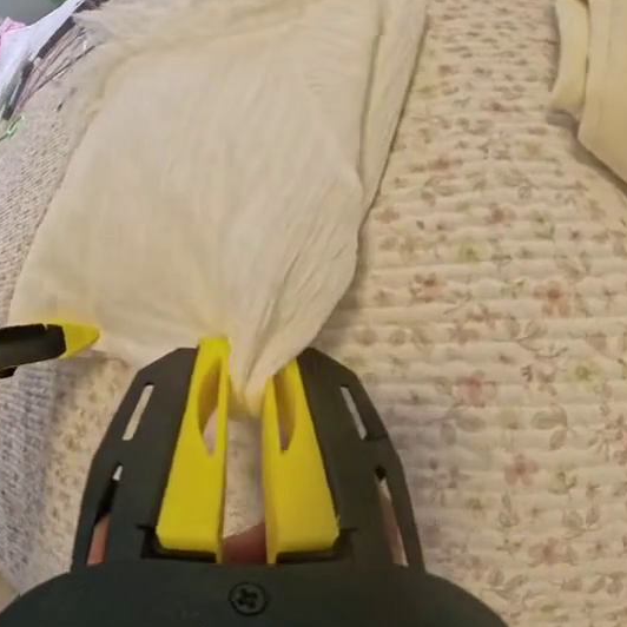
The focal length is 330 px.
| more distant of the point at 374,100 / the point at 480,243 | point at 374,100 |
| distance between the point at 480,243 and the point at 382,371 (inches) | 4 |
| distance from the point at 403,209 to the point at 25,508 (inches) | 20 |
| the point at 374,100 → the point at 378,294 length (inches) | 5 |
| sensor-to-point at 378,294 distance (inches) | 7 |
